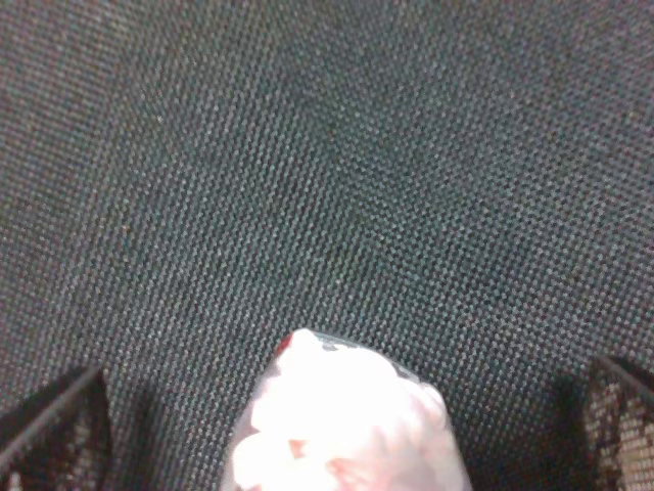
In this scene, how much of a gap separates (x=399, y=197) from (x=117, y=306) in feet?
0.23

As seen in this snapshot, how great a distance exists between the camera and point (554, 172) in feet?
0.46

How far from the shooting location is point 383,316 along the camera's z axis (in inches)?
5.72

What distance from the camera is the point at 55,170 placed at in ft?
0.48

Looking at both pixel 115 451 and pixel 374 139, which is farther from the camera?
pixel 374 139

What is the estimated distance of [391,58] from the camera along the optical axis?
14.0 centimetres

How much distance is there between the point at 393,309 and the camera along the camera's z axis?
14.5cm

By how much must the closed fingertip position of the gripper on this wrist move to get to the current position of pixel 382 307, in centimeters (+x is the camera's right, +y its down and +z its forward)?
(1.0, -1.6, 2.5)

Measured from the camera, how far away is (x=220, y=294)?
0.483 ft

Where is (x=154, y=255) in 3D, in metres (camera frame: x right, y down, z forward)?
(-0.041, 0.002, 0.147)

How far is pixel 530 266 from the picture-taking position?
0.466 feet

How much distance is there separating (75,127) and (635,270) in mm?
131

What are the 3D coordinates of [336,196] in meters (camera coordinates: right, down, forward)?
(0.002, -0.012, 0.143)

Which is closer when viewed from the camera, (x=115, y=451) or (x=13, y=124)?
(x=115, y=451)

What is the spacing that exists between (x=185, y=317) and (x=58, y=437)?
0.183 ft

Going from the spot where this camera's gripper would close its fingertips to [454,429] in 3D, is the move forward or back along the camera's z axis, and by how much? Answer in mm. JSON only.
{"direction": "forward", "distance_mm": 26}

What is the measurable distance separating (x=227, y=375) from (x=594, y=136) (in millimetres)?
100

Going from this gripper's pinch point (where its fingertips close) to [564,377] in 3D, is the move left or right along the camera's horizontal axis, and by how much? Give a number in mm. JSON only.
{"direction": "right", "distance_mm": 40}

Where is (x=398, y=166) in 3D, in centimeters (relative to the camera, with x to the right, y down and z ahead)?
(1.6, -1.9, 14.2)

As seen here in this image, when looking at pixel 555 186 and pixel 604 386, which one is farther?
pixel 555 186

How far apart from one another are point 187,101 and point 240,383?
0.220ft

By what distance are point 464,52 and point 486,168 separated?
0.03 metres

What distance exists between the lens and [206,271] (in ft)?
0.48

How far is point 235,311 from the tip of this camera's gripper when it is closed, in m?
0.04

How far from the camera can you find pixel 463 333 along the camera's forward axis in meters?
0.14
